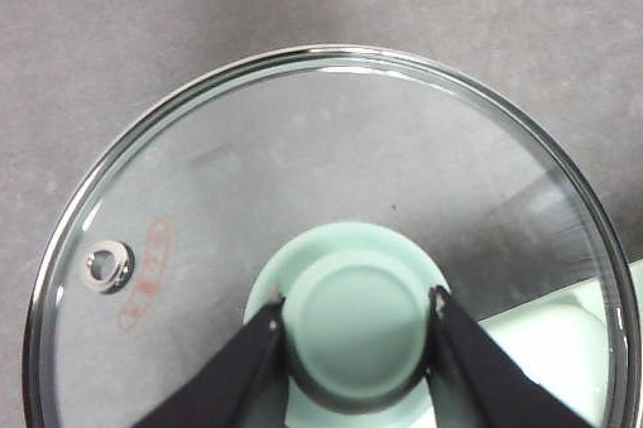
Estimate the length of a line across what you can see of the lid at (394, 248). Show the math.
Physical size ≈ 14.7 cm
Edges: (43, 261), (615, 240)
Size in the image = sqrt((615 - 43)^2 + (261 - 240)^2) = 572 px
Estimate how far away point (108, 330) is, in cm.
35.1
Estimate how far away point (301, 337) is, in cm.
10.4
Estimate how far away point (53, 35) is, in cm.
40.1
